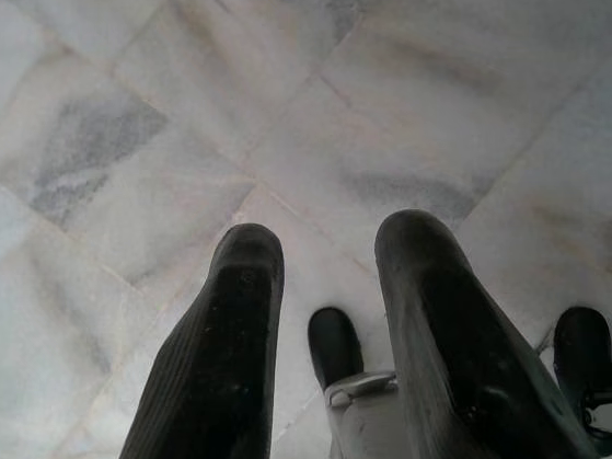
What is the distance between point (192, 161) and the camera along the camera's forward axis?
0.699 metres

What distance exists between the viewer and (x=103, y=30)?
0.731 meters

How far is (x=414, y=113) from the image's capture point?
0.681m

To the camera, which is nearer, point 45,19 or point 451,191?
point 451,191

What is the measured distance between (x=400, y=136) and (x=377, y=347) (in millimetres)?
319

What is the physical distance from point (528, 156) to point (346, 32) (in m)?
0.337

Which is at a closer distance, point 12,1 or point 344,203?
point 344,203

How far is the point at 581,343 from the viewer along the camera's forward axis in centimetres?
61.5

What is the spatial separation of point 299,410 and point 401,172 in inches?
15.14

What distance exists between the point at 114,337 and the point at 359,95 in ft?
1.750

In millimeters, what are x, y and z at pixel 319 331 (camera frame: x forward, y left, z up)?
(648, -19, -147)

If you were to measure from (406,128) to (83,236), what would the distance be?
1.754ft

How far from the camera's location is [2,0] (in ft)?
2.468

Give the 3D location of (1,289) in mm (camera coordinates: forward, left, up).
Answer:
(710, 490, -97)

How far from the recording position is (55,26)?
0.739 meters

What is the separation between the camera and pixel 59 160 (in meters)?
0.718

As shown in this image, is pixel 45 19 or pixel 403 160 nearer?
pixel 403 160

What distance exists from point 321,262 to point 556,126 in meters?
0.407

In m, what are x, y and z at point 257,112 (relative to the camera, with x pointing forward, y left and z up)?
(0.698, 0.075, 0.184)

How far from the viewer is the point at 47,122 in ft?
2.379

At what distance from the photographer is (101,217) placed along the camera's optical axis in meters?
0.705
